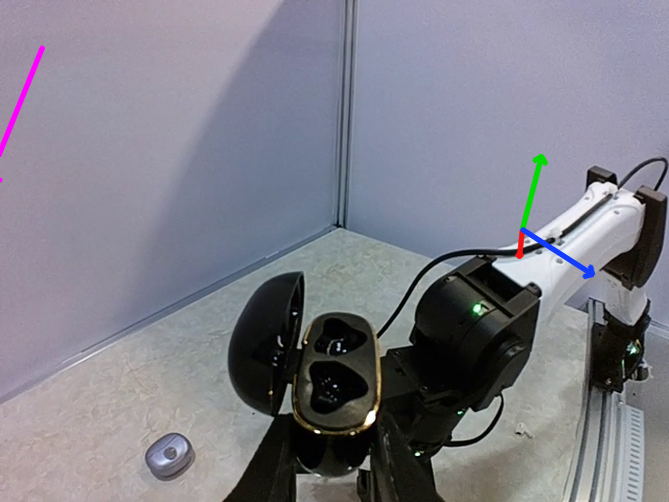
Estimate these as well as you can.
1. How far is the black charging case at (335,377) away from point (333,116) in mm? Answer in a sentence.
The estimated distance from point (333,116) to the black charging case at (335,377) is 918 millimeters.
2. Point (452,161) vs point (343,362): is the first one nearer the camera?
no
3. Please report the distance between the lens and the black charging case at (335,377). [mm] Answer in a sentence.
Looking through the camera, the black charging case at (335,377) is about 94 millimeters away.
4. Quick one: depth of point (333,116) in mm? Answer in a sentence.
The distance from the camera to point (333,116) is 927 millimeters.
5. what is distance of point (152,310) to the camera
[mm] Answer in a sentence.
Relative to the camera, point (152,310) sits at a depth of 634 millimeters.
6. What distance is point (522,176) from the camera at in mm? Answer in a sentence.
The distance between the lens and point (522,176) is 725 millimeters.
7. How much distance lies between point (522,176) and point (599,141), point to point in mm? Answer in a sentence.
A string stretched from point (522,176) to point (599,141) would measure 202 millimeters.
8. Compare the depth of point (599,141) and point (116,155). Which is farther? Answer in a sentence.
Comparing point (116,155) and point (599,141), the more distant object is point (599,141).
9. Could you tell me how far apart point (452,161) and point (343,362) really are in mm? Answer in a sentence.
The vector from point (452,161) to point (343,362) has a length of 819 millimeters.
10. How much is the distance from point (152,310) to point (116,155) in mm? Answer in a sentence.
The 3D distance between point (152,310) and point (116,155) comes to 307 millimeters.
